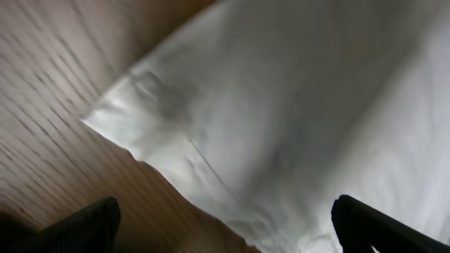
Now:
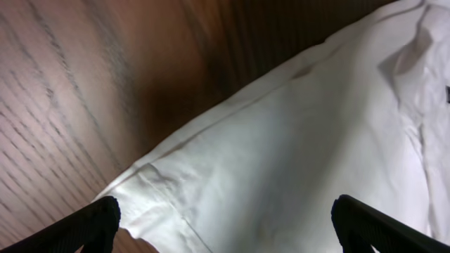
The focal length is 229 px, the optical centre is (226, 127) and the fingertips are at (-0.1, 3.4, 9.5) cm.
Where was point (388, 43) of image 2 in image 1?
out of view
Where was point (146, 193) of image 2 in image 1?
[146, 107]
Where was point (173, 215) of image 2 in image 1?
[178, 136]
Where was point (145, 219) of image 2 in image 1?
[146, 139]
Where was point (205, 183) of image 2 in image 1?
[215, 100]
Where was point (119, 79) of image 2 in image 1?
out of view
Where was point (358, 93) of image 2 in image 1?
out of view
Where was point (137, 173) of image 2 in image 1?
[134, 83]
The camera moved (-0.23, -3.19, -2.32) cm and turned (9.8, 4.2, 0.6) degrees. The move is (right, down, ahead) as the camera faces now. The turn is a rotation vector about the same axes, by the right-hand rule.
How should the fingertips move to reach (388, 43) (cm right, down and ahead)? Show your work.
Match in image 1: out of view, so can't triangulate
Depth by eye ≈ 17.0 cm
Right of the camera ≈ 12.2 cm
Down from the camera ≈ -6.3 cm
Offset = (right, down, depth) - fingertips = (12.2, -6.3, 17.0) - (-0.1, 3.4, 9.5) = (12.3, -9.7, 7.5) cm
If I closed now, would that point be between the fingertips? no
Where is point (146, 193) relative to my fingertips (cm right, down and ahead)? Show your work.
Match in image 1: (146, 107)
Lens distortion: small
With the camera's turn undone = (146, 107) rotated by (-9.8, -4.2, -0.6) degrees = (127, 147)
Shift in y = 147 - 193 = -46 px
Pixels from centre = 147 - 127 = 20 px
Depth = (focal length × move down - pixels from centre × move ahead) / shift = (229 × (-3.19) - 20 × (-2.32)) / (-46) = (-730.51 - (-46.4)) / (-46) = -684.11 / (-46) = 14.9 cm
Right of the camera = (x - centre x) × depth / focal length = (146 - 226) × 14.9 / 229 = -5.2 cm
Down from the camera = (y - centre y) × depth / focal length = (193 - 127) × 14.9 / 229 = 4.3 cm
Offset = (right, down, depth) - fingertips = (-5.2, 4.3, 14.9) - (-0.1, 3.4, 9.5) = (-5.1, 0.9, 5.4) cm
If I closed now, would that point be between the fingertips? no
